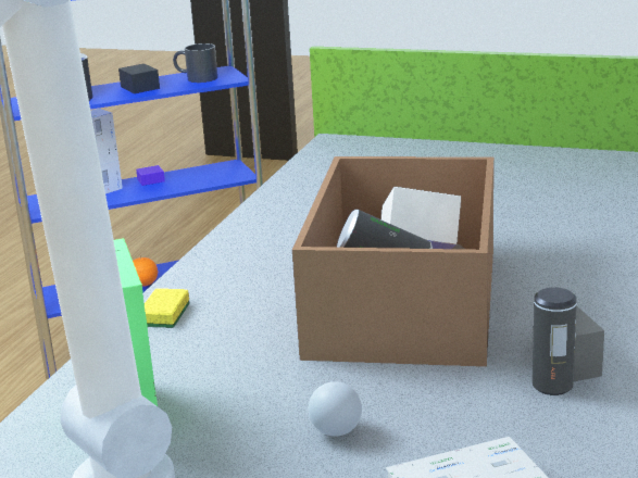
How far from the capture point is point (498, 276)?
1.799 meters

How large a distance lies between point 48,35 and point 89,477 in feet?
1.701

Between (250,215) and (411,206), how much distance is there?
0.498 m

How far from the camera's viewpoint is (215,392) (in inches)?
59.62

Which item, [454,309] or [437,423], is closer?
[437,423]

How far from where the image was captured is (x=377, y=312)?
1.533 m

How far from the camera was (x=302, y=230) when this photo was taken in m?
1.575

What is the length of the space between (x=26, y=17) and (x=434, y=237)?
79.1cm

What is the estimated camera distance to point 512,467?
4.135 ft

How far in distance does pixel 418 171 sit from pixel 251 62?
1.101 metres

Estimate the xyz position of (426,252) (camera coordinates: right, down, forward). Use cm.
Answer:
(14.2, 1.8, 148.6)

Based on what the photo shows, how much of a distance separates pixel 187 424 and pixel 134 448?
0.700 ft

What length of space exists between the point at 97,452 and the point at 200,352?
41.4 cm

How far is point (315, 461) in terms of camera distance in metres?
1.354

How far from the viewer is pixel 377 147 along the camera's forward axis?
2.422m

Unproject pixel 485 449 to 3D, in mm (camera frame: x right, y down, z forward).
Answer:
(191, 242, 1296)

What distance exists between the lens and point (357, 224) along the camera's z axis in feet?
5.133

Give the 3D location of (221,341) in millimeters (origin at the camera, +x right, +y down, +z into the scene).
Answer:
(-143, 150, 1647)

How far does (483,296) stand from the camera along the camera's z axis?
1498mm
